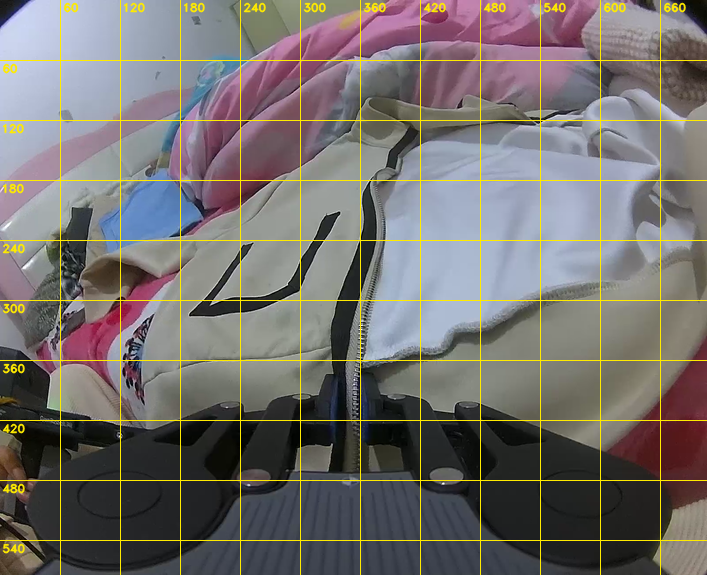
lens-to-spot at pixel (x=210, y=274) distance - 31.3 cm.
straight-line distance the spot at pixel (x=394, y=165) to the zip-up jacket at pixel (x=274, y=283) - 23.9 cm.
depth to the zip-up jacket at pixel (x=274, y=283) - 25.3 cm.
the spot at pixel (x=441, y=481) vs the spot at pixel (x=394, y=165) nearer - The spot at pixel (x=441, y=481).
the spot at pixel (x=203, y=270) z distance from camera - 32.6 cm.
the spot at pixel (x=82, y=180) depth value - 94.6 cm.
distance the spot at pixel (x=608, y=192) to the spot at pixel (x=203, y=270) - 36.0 cm.
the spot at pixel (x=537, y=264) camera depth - 14.5 cm.
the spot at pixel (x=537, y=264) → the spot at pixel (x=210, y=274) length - 28.9 cm.
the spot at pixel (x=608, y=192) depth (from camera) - 14.0 cm.
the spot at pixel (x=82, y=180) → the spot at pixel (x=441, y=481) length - 152.0 cm.
